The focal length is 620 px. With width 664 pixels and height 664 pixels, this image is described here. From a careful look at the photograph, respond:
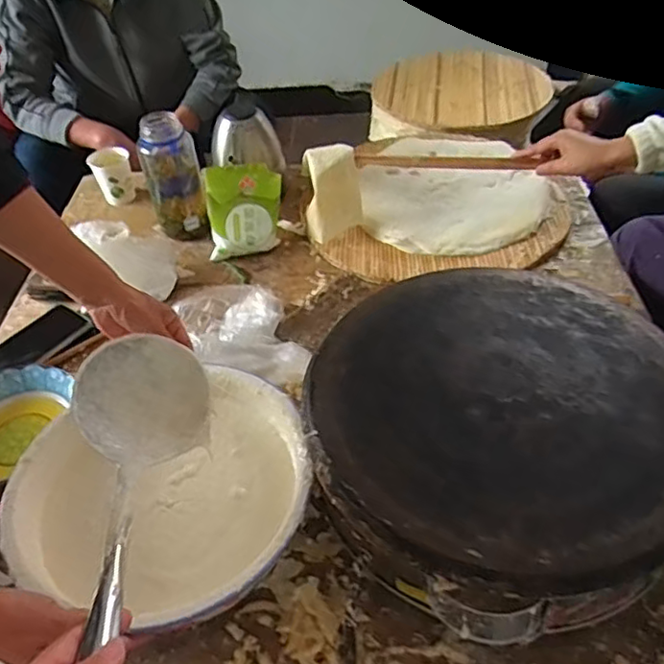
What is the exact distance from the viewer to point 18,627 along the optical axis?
43.3cm

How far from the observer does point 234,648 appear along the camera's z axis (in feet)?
1.878

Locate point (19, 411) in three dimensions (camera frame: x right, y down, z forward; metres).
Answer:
(-0.388, 0.098, 0.770)

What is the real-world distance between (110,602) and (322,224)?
2.222ft

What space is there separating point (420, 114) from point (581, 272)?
1.746 ft

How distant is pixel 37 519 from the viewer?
60.8 cm

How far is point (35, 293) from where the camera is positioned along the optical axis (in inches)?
36.56

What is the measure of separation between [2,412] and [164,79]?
884 mm

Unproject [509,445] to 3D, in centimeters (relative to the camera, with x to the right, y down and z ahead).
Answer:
(15.6, 10.0, 54.4)

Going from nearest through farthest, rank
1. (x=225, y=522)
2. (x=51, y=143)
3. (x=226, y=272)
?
(x=225, y=522)
(x=226, y=272)
(x=51, y=143)

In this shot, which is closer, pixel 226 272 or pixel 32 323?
pixel 32 323

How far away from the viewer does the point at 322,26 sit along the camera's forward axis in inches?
87.78

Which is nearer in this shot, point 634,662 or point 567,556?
point 567,556

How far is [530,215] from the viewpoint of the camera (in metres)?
0.982

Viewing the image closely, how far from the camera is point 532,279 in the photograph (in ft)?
2.308

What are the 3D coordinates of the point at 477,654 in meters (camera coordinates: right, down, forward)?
(0.130, 0.290, 0.556)

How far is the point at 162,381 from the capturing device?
1.839ft

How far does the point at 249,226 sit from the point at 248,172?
0.086m

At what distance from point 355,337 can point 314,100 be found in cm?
190.7

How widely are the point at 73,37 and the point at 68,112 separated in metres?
0.155

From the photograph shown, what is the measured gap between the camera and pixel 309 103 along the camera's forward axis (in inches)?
91.77

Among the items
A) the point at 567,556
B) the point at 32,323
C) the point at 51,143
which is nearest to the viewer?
the point at 567,556

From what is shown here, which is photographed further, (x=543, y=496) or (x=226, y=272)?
(x=226, y=272)
